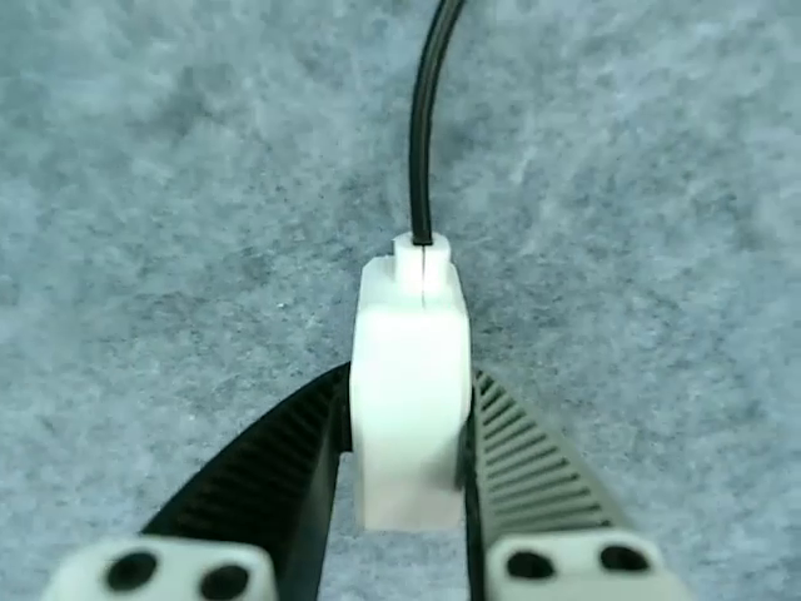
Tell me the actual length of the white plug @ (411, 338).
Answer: 6.0 centimetres.
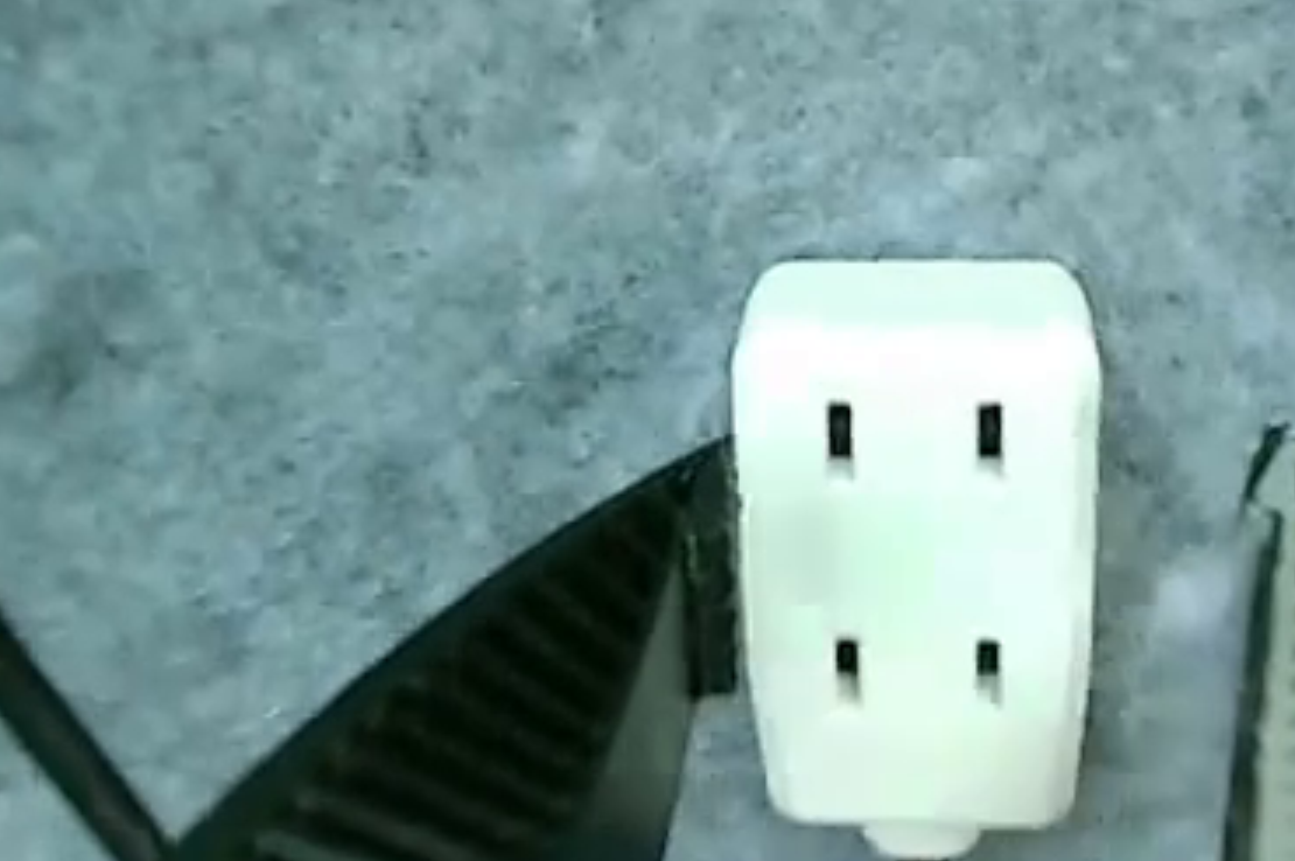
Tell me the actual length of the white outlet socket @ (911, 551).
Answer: 5.6 centimetres.
